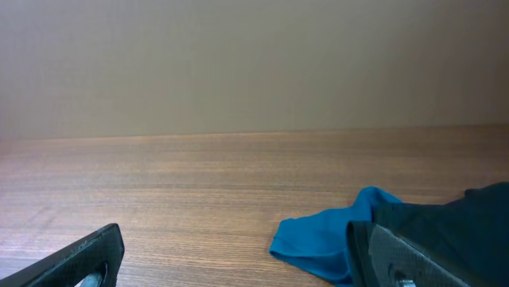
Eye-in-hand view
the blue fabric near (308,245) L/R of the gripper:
right
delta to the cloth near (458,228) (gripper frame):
right by 9.4 in, down by 5.6 in, forward by 6.3 in
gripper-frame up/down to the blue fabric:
down by 6.4 in
